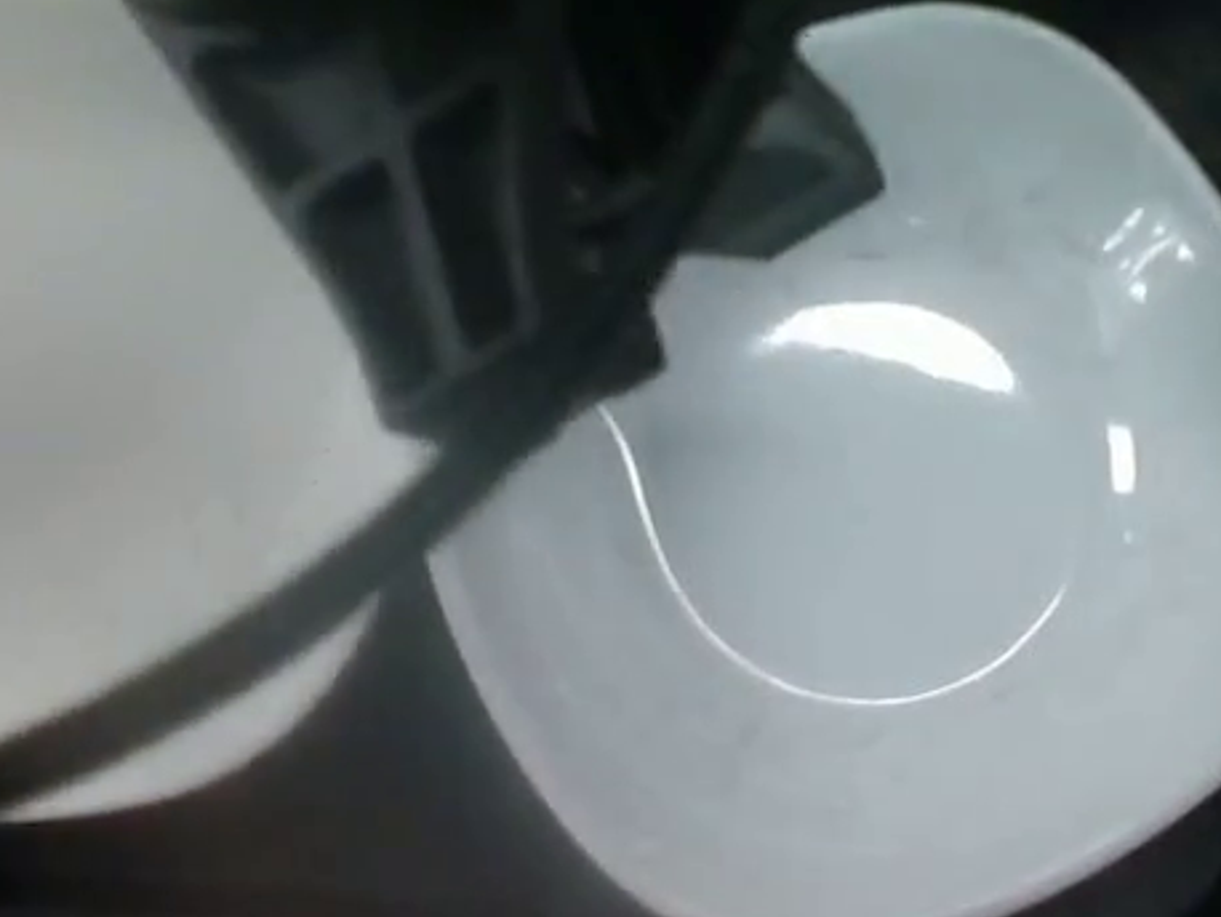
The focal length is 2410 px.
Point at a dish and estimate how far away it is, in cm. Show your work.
Position in the image: (897, 609)
Edges: (665, 916), (1197, 172)
Size in pixels = sqrt((1197 - 665)**2 + (916 - 172)**2) = 915 px
Real size ~ 12.8 cm
Depth = focal length * real size / size in pixels = 2410 * 12.8 / 915 = 33.7 cm
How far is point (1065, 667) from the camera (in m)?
0.355
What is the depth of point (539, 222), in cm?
23.6
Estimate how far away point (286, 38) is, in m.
0.240
